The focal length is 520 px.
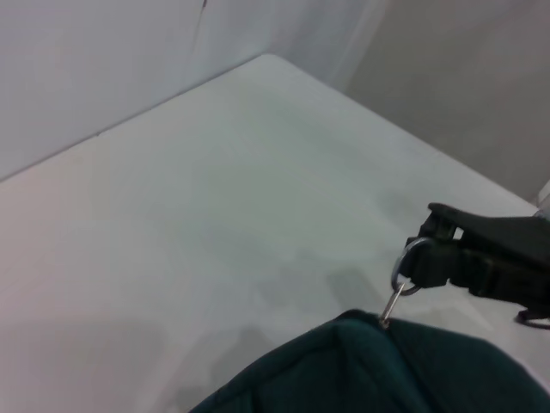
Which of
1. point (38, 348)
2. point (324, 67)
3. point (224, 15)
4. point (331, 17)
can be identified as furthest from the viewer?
point (324, 67)

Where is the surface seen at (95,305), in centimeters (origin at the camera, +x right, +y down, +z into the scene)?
(-12.0, 6.7, 36.5)

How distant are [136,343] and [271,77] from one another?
1.493ft

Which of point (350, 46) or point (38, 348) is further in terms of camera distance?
point (350, 46)

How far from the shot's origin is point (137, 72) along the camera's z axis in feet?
1.575

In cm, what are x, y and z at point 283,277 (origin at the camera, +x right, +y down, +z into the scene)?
(1.2, 5.9, 45.2)

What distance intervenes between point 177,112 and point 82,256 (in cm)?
23.1

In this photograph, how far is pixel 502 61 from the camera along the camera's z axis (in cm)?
129.3

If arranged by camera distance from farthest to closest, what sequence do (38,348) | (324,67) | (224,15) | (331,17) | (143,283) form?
1. (324,67)
2. (331,17)
3. (224,15)
4. (143,283)
5. (38,348)

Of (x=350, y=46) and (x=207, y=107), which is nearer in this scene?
(x=207, y=107)

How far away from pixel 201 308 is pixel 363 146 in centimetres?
35.9

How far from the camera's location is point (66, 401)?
1.023 feet

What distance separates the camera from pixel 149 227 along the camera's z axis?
436 millimetres

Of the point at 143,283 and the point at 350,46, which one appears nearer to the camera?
the point at 143,283

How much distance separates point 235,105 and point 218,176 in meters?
0.140

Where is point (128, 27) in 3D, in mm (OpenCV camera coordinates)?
(-113, -146, 425)

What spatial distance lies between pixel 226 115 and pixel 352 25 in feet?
1.950

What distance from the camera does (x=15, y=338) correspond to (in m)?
0.327

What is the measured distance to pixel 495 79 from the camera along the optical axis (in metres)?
1.318

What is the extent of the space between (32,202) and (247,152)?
0.758 ft

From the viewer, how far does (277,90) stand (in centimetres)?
69.1

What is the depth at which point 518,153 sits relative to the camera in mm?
1397

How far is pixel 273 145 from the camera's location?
23.44 inches
